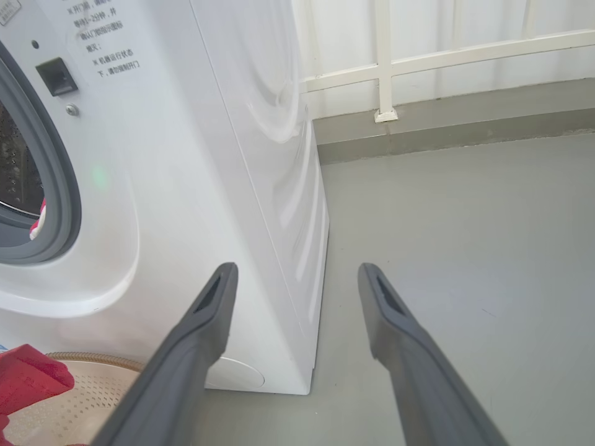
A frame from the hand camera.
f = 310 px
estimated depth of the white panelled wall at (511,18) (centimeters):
75.5
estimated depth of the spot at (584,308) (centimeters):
42.1
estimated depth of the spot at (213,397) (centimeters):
44.0
